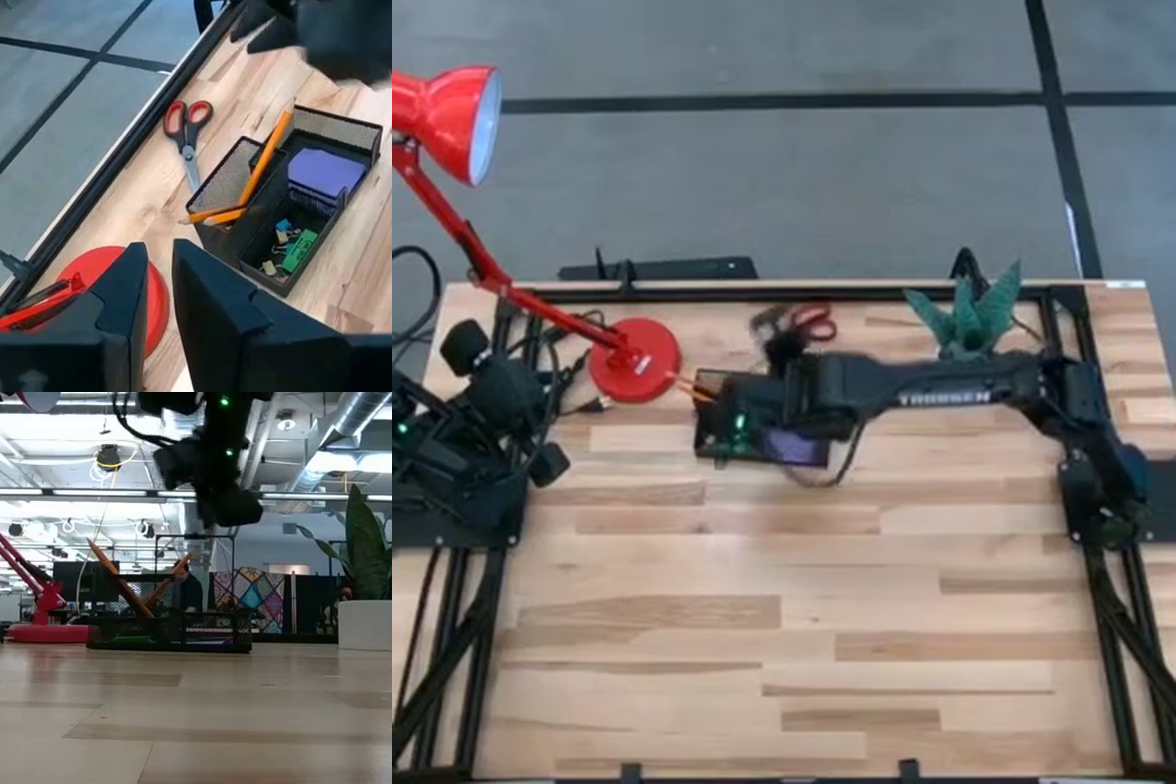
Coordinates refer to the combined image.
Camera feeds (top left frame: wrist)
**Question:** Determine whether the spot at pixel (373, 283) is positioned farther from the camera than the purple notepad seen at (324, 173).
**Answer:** Nope.

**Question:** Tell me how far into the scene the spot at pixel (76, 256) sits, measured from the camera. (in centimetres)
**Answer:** Depth: 49.9 centimetres.

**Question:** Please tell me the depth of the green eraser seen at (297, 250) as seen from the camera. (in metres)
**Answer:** It's about 0.435 metres away.

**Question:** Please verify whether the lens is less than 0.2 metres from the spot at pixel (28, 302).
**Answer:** Nope.

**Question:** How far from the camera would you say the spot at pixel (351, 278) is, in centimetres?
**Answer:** Depth: 42.0 centimetres.

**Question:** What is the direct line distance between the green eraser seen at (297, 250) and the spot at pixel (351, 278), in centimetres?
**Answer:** Close to 5.6 centimetres.

